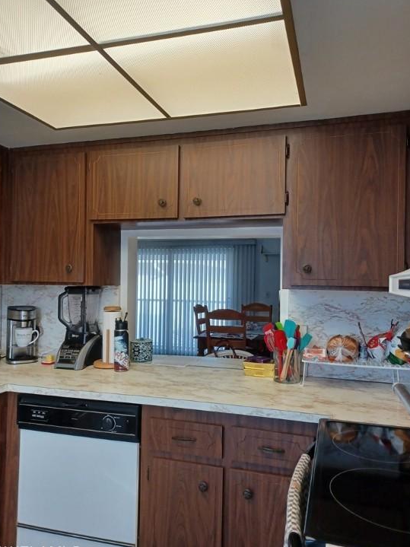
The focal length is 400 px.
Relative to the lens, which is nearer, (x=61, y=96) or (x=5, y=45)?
(x=5, y=45)

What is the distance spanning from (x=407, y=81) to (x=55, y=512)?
2.36 metres

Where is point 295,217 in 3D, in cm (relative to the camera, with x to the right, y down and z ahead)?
(44, -27, 192)

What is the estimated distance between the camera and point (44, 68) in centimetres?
147

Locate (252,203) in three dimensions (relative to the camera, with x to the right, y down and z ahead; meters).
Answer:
(0.24, -0.35, 1.97)

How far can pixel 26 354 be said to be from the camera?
2477mm

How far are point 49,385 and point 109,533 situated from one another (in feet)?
2.31

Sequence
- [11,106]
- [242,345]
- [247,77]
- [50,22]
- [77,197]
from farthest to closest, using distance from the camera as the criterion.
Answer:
[242,345] → [77,197] → [11,106] → [247,77] → [50,22]

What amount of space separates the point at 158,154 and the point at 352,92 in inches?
39.2

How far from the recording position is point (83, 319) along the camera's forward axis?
239cm

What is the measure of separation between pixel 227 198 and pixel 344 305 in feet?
2.75

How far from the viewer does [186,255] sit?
633cm

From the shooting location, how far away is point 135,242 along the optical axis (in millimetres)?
2660

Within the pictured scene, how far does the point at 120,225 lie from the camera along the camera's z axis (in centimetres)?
237

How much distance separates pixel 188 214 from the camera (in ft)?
6.80

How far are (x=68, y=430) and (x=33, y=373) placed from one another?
0.46 metres

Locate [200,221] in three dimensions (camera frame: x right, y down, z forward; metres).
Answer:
(-0.02, -0.28, 2.11)

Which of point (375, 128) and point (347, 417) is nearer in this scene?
point (347, 417)

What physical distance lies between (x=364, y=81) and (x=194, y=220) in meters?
0.99

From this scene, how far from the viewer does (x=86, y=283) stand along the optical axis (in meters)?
2.27

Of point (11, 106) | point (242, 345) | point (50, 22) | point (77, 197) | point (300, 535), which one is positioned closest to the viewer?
point (300, 535)

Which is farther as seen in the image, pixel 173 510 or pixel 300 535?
pixel 173 510

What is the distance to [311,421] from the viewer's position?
1538 millimetres
